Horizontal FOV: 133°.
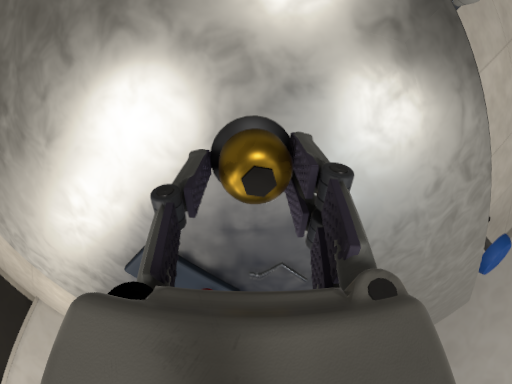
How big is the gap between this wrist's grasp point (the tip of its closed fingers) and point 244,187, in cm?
1.4

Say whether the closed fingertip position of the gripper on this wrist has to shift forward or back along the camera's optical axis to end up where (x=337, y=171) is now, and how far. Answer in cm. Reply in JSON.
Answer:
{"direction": "back", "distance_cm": 4.3}

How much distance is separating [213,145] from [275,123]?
1.60 inches

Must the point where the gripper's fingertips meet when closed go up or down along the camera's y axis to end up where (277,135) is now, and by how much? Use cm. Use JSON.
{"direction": "up", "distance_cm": 2.5}

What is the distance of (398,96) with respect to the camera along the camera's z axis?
0.22 m

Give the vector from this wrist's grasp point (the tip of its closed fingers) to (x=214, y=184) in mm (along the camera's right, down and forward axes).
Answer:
(-50, 0, 154)

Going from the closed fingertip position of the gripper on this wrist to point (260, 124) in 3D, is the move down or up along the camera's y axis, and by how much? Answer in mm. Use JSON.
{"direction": "up", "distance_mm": 30}

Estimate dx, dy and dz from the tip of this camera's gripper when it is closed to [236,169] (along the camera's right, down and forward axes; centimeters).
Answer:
(-0.6, -0.2, -1.5)

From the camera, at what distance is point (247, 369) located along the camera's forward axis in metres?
0.03

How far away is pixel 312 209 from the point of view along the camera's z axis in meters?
0.11

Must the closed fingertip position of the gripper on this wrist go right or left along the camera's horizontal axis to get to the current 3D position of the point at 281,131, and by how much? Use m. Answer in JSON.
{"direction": "right", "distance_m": 0.020}

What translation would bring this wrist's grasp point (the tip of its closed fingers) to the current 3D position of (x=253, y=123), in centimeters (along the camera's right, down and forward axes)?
(0.3, -3.1, -0.3)

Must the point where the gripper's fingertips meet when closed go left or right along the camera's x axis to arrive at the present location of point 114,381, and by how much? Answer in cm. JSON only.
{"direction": "left", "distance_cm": 1.8}

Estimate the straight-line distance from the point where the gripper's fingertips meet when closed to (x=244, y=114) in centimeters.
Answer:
12.9

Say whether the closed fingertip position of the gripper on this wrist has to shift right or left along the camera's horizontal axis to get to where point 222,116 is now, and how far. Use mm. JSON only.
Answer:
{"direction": "left", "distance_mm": 33}

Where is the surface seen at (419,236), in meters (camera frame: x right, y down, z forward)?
(0.340, 0.092, 0.364)

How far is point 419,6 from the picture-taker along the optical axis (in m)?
0.15

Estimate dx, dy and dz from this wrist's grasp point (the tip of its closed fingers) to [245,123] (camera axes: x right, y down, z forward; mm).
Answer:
(-2, -31, -3)
